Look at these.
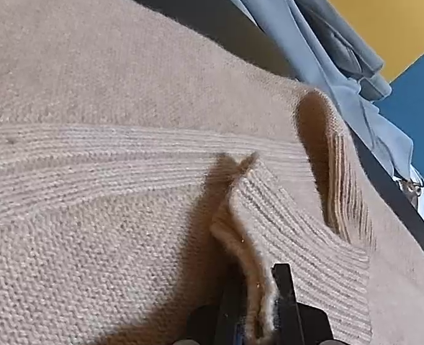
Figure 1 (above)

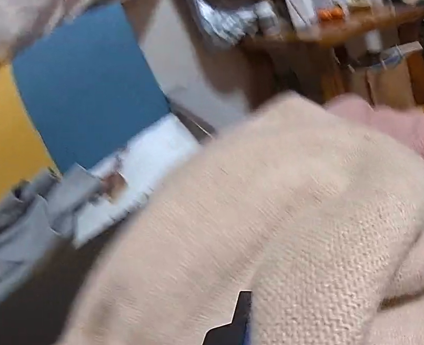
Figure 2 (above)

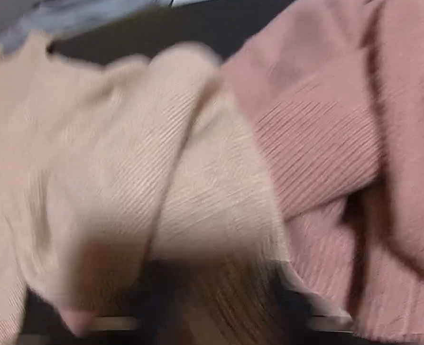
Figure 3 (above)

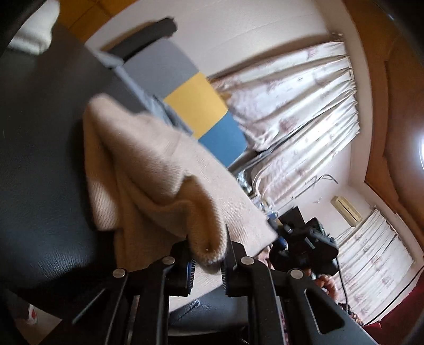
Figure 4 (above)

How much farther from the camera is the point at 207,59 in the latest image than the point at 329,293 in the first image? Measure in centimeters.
87.2
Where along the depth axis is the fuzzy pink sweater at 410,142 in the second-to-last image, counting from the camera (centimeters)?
9.7
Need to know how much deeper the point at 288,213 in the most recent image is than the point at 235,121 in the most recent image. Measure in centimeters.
116.7
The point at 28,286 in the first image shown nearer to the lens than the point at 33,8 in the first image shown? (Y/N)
Y
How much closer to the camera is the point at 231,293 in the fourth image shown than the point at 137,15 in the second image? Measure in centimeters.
102.4
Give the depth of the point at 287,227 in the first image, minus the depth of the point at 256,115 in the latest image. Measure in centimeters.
-116.1
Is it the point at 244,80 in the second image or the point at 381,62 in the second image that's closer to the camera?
point at 381,62 in the second image
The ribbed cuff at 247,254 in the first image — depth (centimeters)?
12.0
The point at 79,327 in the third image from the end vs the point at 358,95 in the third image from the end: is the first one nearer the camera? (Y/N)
Y
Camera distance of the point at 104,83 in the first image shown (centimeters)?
13.6
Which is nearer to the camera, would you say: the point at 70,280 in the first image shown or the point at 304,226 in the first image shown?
point at 70,280 in the first image shown
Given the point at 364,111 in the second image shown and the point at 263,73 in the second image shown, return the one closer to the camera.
point at 364,111 in the second image shown
